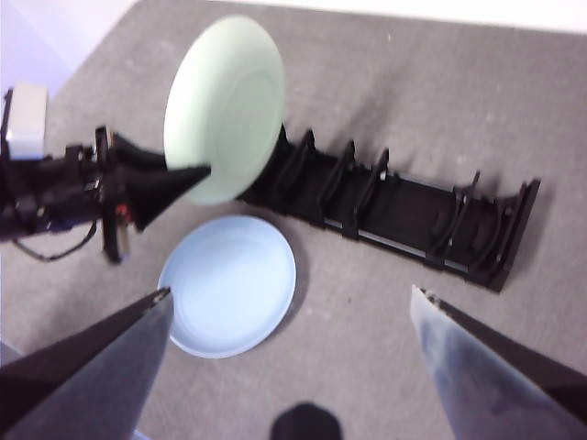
The spot at (25, 146) lies at roughly 13.8 inches from the camera.
The spot at (115, 221) is at a depth of 15.2 inches.
In camera coordinates, the spot at (202, 163) has a depth of 16.6 inches.
Of the two, the spot at (421, 52) and the spot at (222, 426), the farther is the spot at (421, 52).
